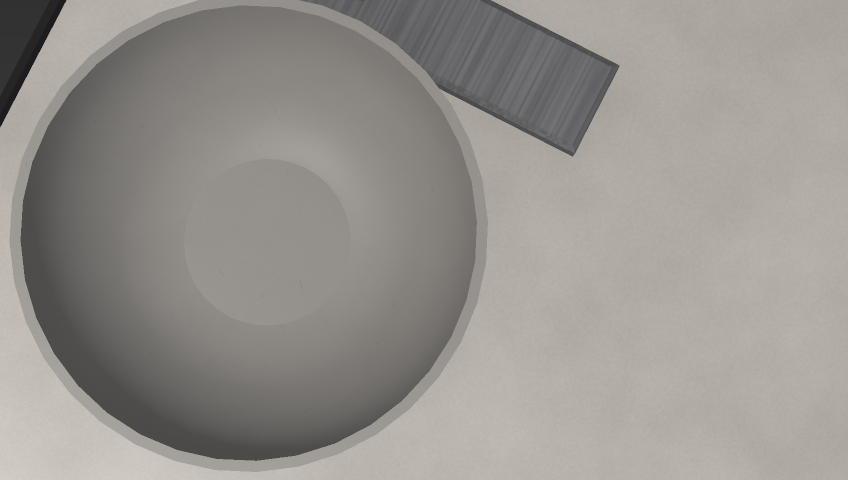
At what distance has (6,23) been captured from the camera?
0.47 meters

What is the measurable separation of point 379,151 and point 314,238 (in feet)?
0.11

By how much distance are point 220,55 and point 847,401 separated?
0.706 feet

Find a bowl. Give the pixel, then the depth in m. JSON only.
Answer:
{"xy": [248, 233], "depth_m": 0.468}

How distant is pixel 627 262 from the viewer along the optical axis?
1.547ft

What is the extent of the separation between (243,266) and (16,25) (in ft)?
0.33

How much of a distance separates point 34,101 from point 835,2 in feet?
0.82

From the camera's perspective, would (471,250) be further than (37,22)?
No

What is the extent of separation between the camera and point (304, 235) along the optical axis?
1.536ft

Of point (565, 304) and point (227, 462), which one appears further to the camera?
point (565, 304)

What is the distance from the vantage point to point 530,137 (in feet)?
1.55

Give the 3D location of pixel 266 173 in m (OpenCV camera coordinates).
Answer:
(-0.048, -0.020, 0.469)

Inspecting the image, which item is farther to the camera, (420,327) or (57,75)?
(57,75)

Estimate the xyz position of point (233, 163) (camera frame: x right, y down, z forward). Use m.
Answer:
(-0.058, -0.023, 0.469)

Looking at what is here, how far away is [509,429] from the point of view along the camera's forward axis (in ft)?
1.54

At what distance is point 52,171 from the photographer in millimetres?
434

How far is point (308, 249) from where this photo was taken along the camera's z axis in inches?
18.42

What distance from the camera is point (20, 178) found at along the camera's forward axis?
0.42m
